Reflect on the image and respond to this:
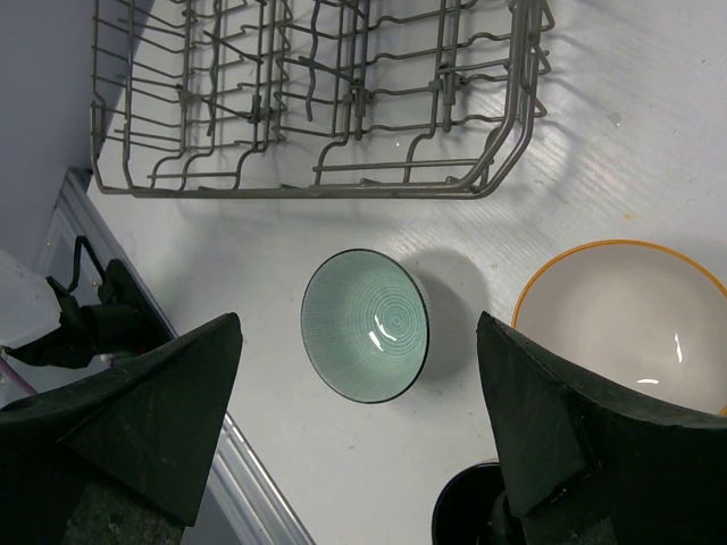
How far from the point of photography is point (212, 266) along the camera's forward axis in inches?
19.98

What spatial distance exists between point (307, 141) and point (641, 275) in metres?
0.30

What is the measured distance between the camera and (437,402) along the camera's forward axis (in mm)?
356

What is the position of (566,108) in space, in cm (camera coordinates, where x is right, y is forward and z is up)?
(13.1, 30.0, 10.9)

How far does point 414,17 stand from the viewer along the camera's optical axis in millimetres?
357

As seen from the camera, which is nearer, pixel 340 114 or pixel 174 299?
pixel 340 114

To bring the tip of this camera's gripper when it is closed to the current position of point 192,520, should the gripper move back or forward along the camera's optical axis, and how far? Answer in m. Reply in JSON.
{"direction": "back", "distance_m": 0.037}

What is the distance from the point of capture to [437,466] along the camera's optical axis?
357 mm

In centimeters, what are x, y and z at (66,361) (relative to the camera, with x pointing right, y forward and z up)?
(-34.0, 49.1, -10.2)

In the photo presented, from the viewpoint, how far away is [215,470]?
1.667ft

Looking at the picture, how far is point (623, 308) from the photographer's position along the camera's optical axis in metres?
0.28

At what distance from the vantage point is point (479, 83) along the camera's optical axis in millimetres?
330

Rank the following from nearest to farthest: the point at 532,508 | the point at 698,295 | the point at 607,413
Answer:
the point at 607,413, the point at 532,508, the point at 698,295

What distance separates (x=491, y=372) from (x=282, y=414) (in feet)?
1.20

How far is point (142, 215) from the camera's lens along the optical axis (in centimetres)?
58.5

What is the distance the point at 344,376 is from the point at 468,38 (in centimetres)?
27.5

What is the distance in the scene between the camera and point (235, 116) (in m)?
0.48

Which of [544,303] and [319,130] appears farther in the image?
[319,130]

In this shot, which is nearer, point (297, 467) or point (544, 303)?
point (544, 303)

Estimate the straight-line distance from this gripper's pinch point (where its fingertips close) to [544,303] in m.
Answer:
0.17

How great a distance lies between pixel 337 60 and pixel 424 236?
18.0cm

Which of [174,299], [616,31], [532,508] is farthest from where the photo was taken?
[174,299]

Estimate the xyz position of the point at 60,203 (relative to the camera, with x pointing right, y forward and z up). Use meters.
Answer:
(-0.498, 0.707, 0.105)

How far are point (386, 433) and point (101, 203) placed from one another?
1.761ft

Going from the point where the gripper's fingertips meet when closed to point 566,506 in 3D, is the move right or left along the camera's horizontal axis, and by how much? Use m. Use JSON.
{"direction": "right", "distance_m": 0.040}

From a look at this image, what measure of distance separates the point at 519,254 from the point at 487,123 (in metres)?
0.10

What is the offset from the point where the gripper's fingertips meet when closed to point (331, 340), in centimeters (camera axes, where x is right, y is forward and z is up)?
(-2.8, 21.6, -3.9)
